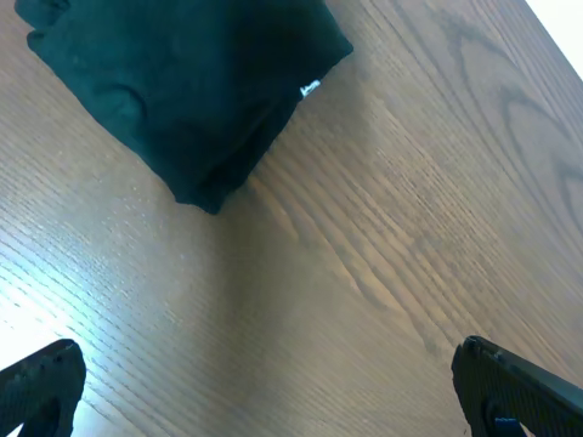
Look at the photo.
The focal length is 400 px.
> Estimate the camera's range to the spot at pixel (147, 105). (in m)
Approx. 0.246m
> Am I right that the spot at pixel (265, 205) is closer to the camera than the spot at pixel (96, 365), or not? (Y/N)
N
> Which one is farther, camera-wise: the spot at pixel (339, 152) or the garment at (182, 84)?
The spot at pixel (339, 152)
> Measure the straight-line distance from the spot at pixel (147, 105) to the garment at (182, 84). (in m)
Approx. 0.026m
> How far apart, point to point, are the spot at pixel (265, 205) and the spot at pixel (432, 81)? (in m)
Approx. 0.202m
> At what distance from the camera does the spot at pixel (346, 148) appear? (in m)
Approx. 0.334m
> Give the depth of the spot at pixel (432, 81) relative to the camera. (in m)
Approx. 0.372m
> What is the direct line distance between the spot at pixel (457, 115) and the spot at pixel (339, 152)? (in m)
Approx. 0.135m
